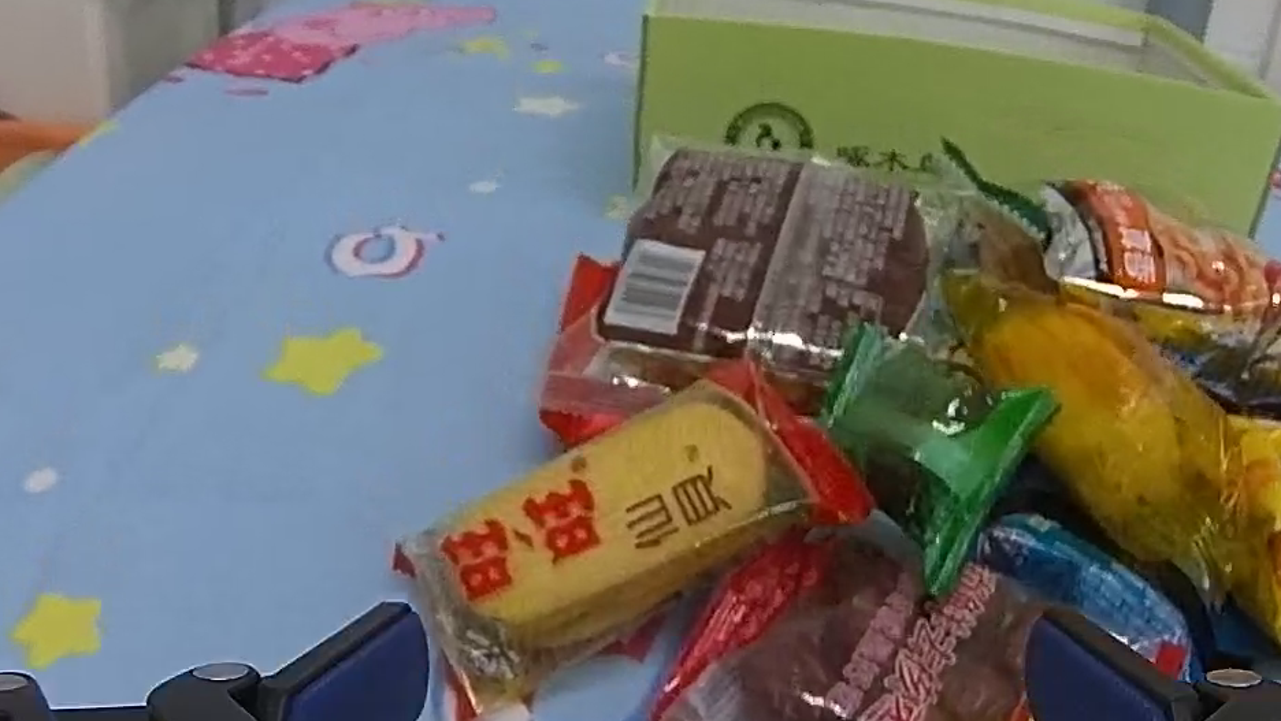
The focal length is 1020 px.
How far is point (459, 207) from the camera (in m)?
0.419
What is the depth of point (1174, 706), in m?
0.099
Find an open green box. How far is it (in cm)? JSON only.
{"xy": [960, 110], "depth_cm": 39.4}
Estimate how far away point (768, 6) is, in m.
0.517
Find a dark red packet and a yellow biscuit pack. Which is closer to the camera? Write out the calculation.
Dark red packet: pixel (893, 698), depth ≈ 19.7 cm
Yellow biscuit pack: pixel (606, 532), depth ≈ 22.0 cm
Depths: 19.7 < 22.0
Answer: dark red packet
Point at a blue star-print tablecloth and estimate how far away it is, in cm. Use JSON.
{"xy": [73, 394], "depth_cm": 28.5}
